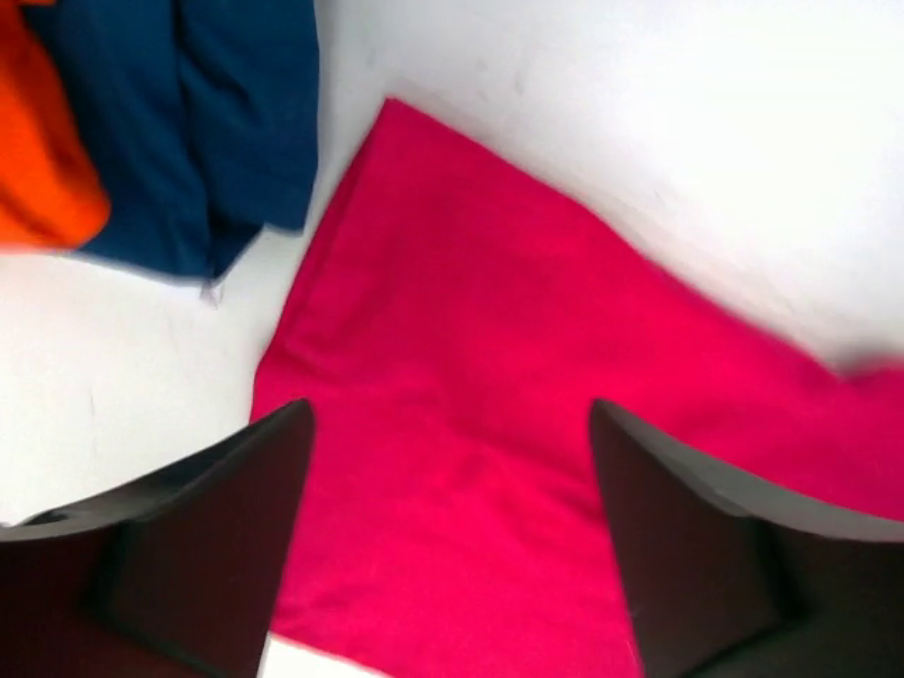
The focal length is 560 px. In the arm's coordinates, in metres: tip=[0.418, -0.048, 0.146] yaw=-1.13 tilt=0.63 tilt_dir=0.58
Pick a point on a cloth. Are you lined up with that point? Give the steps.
Cloth: pixel (462, 311)
Spot straight below the gripper: (480, 312)
Error right in the picture ≈ -0.009 m
Error up in the picture ≈ 0.001 m
Picture right, in the arm's axes = (cos(yaw), sin(yaw)) = (cos(-1.13), sin(-1.13)) = (0.427, -0.904)
Picture up, in the arm's axes = (-sin(yaw), cos(yaw)) = (0.904, 0.427)
Move = error right · picture right + error up · picture up = -0.009 · (0.427, -0.904) + 0.001 · (0.904, 0.427) = (-0.003, 0.009) m
Goal = tip + move = (0.418, -0.048) + (-0.003, 0.009) = (0.415, -0.039) m
Distance to move = √((-0.003)² + 0.009²) = 0.009 m
Lined up (within 0.02 m)? 0.009 < 0.02, so yes
